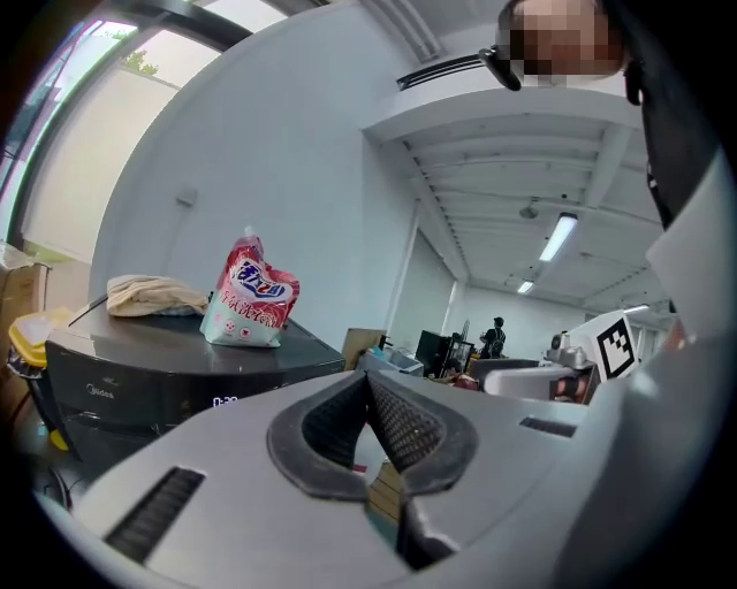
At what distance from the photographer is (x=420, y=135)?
1.322 metres

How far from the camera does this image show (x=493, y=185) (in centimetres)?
157.4

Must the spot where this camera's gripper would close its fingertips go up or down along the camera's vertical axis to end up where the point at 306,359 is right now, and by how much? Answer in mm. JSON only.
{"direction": "down", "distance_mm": 107}

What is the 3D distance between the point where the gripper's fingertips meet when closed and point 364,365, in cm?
166.6

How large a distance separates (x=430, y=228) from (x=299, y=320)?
243.5cm

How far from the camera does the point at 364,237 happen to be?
150.7 centimetres

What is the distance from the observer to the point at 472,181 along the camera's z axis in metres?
1.649

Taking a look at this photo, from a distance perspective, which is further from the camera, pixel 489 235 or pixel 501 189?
pixel 489 235

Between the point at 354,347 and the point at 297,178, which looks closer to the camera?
the point at 297,178

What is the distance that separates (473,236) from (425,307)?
168.2 cm

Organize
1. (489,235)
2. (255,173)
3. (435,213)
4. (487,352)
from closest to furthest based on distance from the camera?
(255,173) < (435,213) < (489,235) < (487,352)

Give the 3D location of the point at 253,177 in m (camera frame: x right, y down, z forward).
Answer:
(-0.612, -0.610, 0.755)

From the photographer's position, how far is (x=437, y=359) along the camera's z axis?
2.481 meters

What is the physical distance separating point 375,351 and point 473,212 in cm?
238.7

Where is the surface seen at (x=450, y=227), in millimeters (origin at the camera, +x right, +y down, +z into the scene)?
(1551, -1130, 2887)

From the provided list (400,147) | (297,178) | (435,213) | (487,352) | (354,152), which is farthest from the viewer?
(487,352)

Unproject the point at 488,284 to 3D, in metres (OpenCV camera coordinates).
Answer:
(3.760, -0.126, 4.659)

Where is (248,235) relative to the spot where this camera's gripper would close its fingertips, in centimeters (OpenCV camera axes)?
(-28.5, -18.0, 24.4)

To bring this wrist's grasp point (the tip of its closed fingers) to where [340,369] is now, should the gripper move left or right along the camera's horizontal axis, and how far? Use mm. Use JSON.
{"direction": "left", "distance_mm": 74}

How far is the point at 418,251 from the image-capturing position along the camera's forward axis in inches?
106.60

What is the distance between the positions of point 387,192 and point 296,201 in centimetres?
101.8

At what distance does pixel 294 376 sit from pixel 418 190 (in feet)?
7.564

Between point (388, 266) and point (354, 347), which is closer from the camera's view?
point (354, 347)

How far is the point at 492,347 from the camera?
326.4 centimetres

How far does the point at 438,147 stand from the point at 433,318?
3.484 metres

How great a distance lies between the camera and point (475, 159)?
52.89 inches

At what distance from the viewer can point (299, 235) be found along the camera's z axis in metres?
1.056
